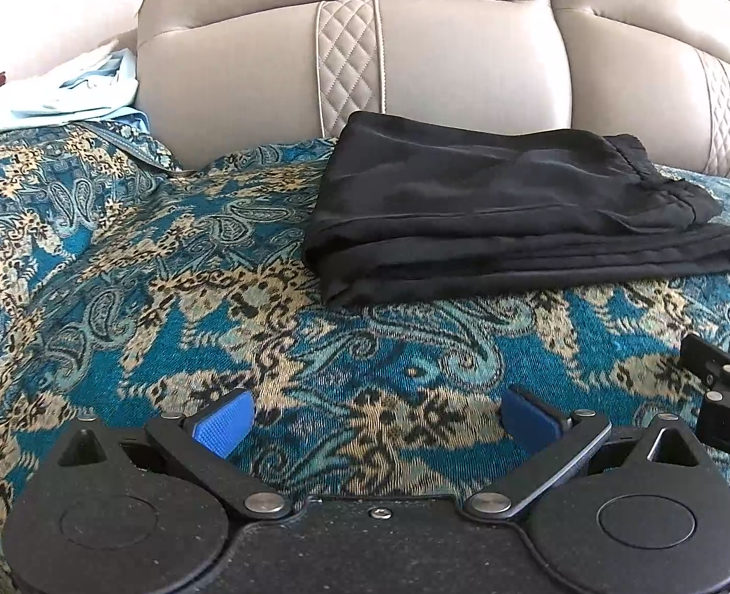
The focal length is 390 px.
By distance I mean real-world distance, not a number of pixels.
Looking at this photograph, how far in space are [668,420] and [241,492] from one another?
0.351 feet

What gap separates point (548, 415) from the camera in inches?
4.07

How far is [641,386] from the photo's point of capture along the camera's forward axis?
0.507 feet

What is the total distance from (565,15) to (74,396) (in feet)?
2.50

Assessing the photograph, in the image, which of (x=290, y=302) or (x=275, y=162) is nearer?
(x=290, y=302)

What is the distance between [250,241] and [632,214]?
0.28m

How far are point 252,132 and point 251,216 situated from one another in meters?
0.24

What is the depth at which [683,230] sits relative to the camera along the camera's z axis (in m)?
0.21

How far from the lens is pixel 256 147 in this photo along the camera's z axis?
0.50 meters

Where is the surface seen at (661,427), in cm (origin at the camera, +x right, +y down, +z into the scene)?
(7.7, 3.4, 7.5)

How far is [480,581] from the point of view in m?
0.04

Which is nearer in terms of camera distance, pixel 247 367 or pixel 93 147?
pixel 247 367

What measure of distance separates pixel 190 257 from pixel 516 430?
0.817ft

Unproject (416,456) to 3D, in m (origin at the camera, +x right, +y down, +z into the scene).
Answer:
(0.021, 0.065, 0.148)

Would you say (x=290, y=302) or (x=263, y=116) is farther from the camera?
(x=263, y=116)

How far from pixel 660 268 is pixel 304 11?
1.736ft

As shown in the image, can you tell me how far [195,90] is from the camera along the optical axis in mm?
470

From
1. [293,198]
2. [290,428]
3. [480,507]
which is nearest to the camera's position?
[480,507]

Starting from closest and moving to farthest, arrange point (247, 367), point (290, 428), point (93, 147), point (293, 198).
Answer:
1. point (290, 428)
2. point (247, 367)
3. point (293, 198)
4. point (93, 147)

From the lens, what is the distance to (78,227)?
346mm

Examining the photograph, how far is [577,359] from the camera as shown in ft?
0.57

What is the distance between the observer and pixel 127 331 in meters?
0.21

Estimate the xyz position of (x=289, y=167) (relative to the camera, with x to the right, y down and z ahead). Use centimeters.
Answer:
(-8.9, -15.3, 43.6)
